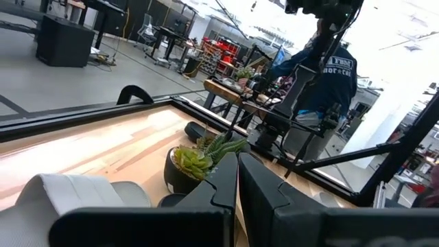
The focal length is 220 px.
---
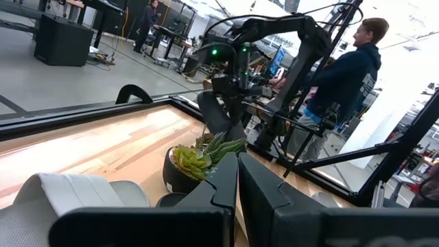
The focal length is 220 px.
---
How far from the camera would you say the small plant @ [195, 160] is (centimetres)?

Roughly 36 cm.

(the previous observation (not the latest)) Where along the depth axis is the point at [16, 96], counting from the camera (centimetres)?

I'd estimate 202 cm.

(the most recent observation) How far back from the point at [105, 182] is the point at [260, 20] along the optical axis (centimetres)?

Around 29 cm deeper.

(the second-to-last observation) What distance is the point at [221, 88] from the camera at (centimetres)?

Its depth is about 183 cm.

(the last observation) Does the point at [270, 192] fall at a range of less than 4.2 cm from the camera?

No

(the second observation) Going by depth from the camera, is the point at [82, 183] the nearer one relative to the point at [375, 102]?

Yes

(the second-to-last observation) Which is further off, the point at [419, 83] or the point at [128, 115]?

the point at [419, 83]

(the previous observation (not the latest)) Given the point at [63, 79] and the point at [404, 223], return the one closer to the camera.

The point at [404, 223] is in front.

